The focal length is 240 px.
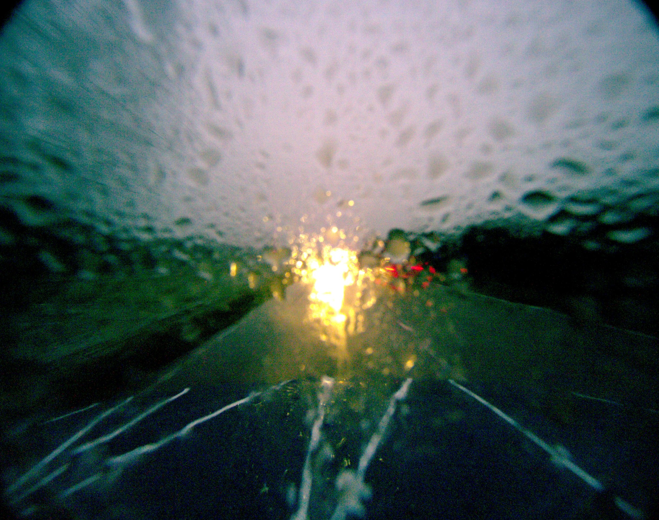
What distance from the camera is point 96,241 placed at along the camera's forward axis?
7668 mm

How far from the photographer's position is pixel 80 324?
64.3 ft

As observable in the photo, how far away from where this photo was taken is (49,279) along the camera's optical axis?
5.97 meters

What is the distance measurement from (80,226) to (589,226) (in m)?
19.3

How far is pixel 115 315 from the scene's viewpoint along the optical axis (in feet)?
72.3

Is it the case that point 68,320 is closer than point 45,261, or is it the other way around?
point 45,261

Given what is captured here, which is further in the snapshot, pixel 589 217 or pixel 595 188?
pixel 595 188

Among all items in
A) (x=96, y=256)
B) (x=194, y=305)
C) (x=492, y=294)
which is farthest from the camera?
(x=194, y=305)

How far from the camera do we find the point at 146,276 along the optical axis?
70182 mm

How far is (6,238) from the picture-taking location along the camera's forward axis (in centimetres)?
485

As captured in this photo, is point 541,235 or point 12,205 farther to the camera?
point 541,235

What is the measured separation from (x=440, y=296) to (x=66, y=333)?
971 inches

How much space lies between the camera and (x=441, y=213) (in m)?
2.44

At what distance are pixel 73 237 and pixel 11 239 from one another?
5.19ft

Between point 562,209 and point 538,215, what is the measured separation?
15.6 ft

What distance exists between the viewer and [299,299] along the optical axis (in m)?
9.96

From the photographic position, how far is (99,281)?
5825 centimetres

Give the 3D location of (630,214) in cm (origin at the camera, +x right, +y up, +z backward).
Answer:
(1181, 178, -926)

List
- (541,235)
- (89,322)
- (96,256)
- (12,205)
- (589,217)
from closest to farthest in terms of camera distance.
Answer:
(12,205) < (96,256) < (589,217) < (541,235) < (89,322)

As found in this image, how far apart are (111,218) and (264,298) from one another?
5.76 m

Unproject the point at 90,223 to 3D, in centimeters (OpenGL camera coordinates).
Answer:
(-773, 119, -774)

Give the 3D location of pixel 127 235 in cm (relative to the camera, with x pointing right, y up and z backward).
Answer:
(-719, 89, -852)

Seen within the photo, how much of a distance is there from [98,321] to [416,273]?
84.1ft
